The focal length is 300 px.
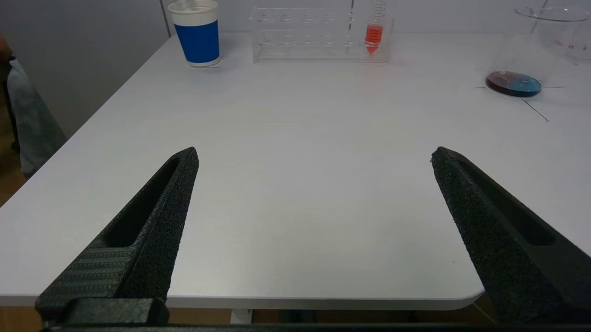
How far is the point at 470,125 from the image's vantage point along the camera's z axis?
373mm

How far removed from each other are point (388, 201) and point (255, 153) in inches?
5.90

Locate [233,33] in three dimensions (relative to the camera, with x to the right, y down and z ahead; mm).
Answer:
(-132, -292, 664)

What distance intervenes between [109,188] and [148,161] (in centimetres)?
4.9

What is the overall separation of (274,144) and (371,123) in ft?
0.42

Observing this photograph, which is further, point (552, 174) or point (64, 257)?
point (552, 174)

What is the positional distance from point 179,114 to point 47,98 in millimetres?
728

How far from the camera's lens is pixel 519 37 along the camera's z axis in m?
0.38

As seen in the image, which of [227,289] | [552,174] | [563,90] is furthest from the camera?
[563,90]

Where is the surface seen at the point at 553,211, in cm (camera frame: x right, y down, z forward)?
(23.5, 4.3, 26.6)

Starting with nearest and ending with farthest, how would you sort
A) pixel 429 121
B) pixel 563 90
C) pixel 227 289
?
pixel 227 289
pixel 429 121
pixel 563 90

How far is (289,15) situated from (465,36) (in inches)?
15.33

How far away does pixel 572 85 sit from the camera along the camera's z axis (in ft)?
1.46

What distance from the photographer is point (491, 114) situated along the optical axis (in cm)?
39.1

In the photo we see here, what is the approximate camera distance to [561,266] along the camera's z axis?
0.07 meters

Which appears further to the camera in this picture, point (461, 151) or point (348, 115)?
point (348, 115)

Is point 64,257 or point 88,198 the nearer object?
point 64,257

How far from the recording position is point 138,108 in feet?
1.35

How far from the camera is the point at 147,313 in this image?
0.191 ft

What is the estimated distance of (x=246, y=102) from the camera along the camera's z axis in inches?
16.67

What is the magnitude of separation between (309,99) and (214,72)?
18.5 centimetres

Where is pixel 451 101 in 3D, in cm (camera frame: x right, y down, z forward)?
(22.5, -8.8, 41.9)

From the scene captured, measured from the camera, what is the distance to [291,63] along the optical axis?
1.725ft
